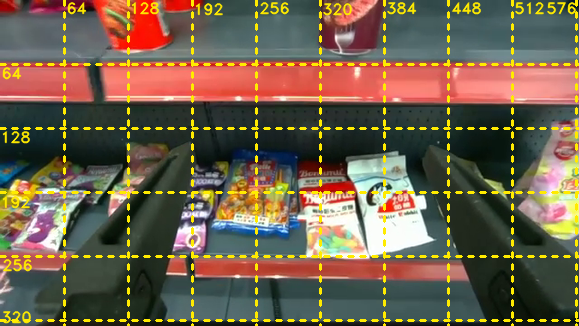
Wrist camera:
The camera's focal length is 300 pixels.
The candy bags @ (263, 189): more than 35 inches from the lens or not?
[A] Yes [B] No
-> B
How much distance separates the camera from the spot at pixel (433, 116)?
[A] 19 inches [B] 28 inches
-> B
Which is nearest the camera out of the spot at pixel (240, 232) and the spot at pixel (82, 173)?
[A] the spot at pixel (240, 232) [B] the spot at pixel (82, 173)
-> A
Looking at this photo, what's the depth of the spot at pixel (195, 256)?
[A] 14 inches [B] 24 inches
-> B
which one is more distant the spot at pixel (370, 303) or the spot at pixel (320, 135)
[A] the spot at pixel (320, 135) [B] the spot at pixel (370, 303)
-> B
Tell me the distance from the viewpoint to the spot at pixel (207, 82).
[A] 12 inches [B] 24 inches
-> A
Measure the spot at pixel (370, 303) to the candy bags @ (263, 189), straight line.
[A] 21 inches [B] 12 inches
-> A
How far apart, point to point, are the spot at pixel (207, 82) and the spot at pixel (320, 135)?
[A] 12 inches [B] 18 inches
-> B
